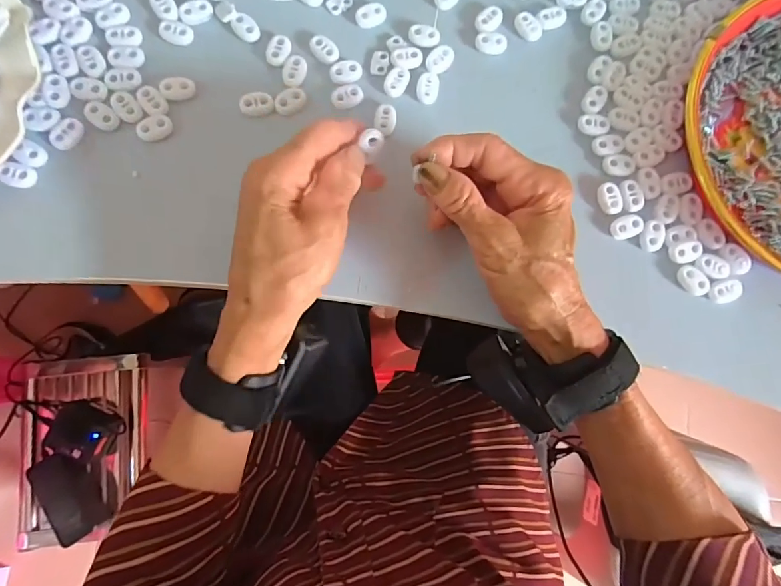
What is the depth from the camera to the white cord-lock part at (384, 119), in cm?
30.7
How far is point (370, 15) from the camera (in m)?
0.316
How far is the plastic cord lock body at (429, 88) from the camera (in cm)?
31.6
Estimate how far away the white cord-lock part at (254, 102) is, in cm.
30.0
